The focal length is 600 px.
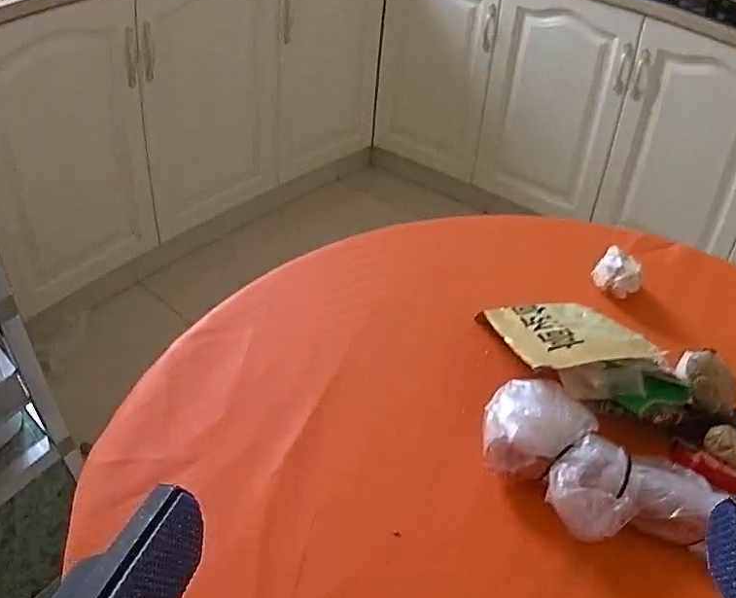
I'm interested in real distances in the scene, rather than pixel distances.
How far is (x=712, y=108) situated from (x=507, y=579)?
1507 millimetres

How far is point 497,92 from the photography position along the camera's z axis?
1.74 m

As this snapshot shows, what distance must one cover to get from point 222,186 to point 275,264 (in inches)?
12.32

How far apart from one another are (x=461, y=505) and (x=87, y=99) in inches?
52.68

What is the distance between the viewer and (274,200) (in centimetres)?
188.1

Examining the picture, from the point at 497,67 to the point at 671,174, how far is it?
60.4 cm

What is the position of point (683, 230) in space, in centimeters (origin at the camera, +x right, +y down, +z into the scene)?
(88.0, -20.0, 154.4)

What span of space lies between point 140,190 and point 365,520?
143.0 cm

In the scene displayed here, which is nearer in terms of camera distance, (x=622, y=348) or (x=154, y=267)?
(x=622, y=348)

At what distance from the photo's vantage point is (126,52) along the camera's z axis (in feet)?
4.19

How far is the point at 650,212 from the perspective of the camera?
5.214 feet

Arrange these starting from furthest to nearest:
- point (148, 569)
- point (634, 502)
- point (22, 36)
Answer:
point (22, 36) > point (634, 502) > point (148, 569)

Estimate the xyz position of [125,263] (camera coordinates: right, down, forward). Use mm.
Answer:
(-656, -99, 1551)

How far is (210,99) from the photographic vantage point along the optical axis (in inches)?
60.55

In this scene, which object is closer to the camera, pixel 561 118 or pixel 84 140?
pixel 84 140

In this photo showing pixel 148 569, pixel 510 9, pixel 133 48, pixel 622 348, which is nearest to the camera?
pixel 148 569

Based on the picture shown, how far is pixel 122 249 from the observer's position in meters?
1.52

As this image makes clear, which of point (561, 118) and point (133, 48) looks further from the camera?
point (561, 118)

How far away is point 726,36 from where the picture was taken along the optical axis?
121.6cm

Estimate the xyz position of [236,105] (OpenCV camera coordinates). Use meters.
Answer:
(-0.376, -0.537, 1.619)

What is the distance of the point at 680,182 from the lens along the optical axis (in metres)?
1.49

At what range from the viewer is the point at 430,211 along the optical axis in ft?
6.11

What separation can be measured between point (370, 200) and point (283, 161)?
0.30 metres
